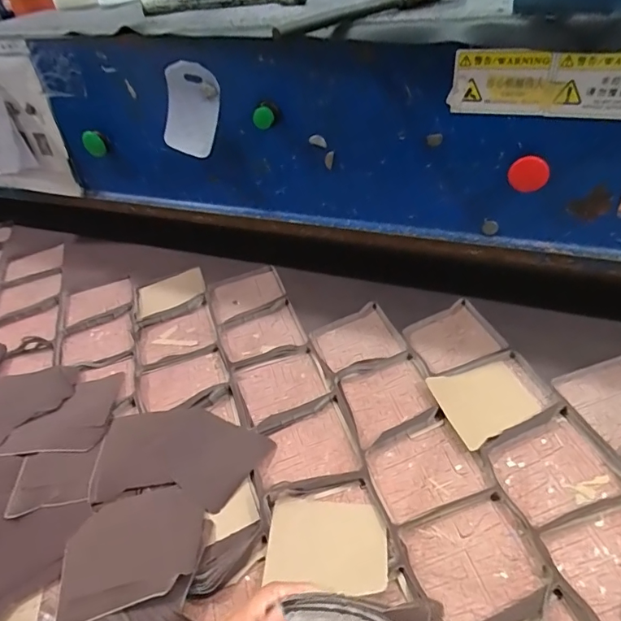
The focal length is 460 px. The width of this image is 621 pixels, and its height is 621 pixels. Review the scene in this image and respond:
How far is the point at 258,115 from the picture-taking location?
1.826 feet

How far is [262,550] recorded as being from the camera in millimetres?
432

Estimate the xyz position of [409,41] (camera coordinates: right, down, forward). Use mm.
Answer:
(99, -270, 461)

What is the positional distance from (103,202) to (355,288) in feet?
1.455

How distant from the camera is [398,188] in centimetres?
58.0

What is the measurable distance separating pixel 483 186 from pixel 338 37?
23.0 centimetres

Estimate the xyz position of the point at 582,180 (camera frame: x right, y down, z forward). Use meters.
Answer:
(0.290, -0.139, 0.491)

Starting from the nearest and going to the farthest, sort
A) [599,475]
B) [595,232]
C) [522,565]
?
[522,565], [599,475], [595,232]

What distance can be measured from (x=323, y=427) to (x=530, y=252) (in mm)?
322

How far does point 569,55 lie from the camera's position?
0.429 m

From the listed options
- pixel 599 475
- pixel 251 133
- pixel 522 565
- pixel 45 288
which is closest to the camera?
pixel 522 565

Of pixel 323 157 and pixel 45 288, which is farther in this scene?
pixel 45 288

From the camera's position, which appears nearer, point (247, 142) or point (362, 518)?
point (362, 518)

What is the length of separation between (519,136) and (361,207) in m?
0.202

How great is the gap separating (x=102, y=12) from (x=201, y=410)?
33.24 inches

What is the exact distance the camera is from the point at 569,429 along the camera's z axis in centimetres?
49.5

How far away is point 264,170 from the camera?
62.6 cm

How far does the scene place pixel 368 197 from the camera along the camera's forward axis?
60.0 cm

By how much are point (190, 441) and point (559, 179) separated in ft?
1.643

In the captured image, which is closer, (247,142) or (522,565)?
(522,565)

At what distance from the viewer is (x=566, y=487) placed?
45.1 centimetres

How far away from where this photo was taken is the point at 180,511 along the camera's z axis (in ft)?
1.520

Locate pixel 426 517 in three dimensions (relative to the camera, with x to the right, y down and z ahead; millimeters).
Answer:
(111, 198, 441)
